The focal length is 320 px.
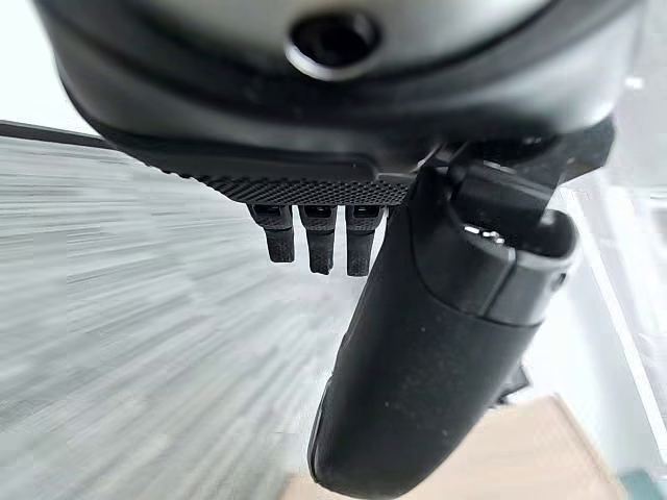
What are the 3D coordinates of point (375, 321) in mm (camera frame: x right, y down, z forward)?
(6, 13, 70)

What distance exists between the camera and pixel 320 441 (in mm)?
92

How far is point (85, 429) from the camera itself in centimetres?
63.8

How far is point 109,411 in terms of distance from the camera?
2.252 feet

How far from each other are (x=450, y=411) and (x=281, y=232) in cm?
11.7

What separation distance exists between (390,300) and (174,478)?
3.040 feet

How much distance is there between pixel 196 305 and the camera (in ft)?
3.322

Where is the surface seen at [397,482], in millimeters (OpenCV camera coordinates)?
(13, 57, 82)

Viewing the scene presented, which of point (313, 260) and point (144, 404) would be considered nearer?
point (313, 260)

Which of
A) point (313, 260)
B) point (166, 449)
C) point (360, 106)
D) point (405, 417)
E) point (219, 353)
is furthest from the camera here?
point (219, 353)

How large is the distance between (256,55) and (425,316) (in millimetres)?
50

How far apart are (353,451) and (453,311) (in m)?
0.048

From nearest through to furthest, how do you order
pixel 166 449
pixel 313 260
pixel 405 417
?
pixel 405 417 → pixel 313 260 → pixel 166 449

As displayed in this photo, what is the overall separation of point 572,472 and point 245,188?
2.653 feet

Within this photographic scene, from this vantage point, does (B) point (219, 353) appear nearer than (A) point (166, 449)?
No

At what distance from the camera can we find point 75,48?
0.043 metres

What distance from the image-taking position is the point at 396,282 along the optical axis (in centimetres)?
6.4

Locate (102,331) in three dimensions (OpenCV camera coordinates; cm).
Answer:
(-57.7, 16.2, 74.8)

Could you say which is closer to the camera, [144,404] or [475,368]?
[475,368]

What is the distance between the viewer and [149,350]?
32.36 inches

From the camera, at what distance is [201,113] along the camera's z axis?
0.049 meters

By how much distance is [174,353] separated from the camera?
874mm

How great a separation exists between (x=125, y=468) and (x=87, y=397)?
169 mm
